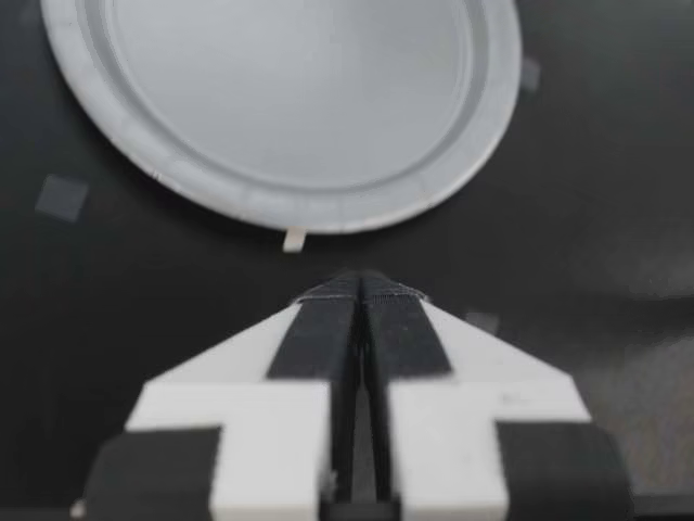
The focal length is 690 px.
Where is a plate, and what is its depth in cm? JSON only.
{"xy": [293, 97], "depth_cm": 36.9}
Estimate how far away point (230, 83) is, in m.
0.36
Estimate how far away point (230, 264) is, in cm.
33.5
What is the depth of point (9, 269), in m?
0.30
